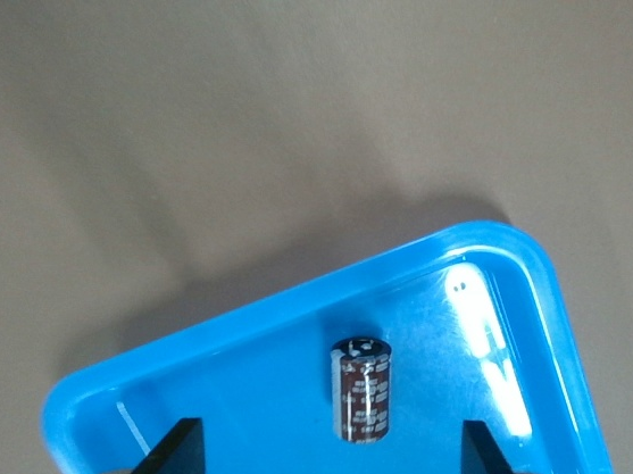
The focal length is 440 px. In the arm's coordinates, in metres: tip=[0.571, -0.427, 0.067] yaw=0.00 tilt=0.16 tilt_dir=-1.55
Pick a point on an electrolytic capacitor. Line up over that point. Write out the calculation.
Electrolytic capacitor: at (359, 391)
Spot straight below the gripper: (338, 384)
Error right in the image ≈ 0.010 m
Error up in the image ≈ -0.003 m
Image right, in the arm's axes = (cos(yaw), sin(yaw)) = (cos(0.00), sin(0.00)) = (1.000, 0.000)
Image up, in the arm's axes = (-sin(yaw), cos(yaw)) = (0.000, 1.000)
Move = error right × image right + error up × image up = 0.010 × (1.000, 0.000) + (-0.003) × (0.000, 1.000) = (0.010, -0.003) m
Target = tip + move = (0.571, -0.427) + (0.010, -0.003) = (0.581, -0.430) m
Length of the move = √(0.010² + (-0.003)²) = 0.010 m
Lined up already (within 0.02 m)? 0.010 < 0.02, so yes
